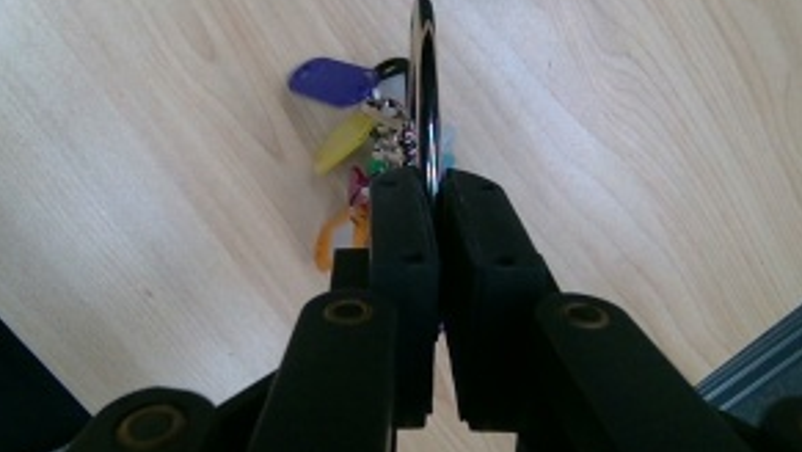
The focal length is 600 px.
For my lab report, what is the width of the blue tag near (329,81)? Use cm. Leave out the unit.
1.8
The blue tag near (329,81), length end to end? Use cm. Leave out the unit.
3.3
Find the distance between the blue tag near (329,81) and the camera. Use cm. Leave out the unit.
25.2
